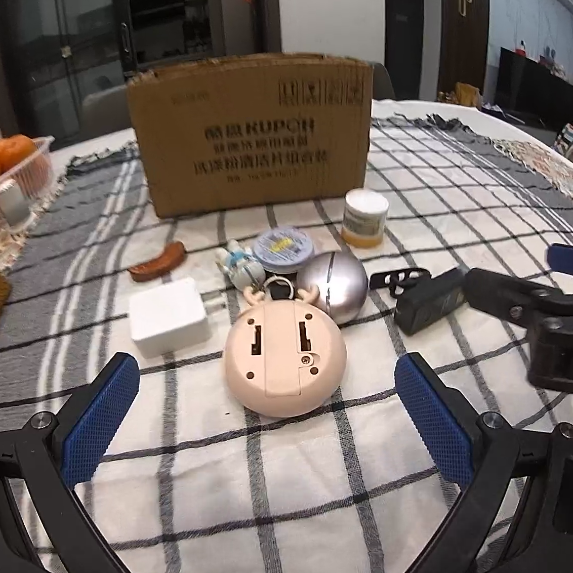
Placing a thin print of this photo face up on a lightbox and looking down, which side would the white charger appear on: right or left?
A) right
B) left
B
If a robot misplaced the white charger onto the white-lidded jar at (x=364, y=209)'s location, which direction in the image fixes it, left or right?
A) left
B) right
A
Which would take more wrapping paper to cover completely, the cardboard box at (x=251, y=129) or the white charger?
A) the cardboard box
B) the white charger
A
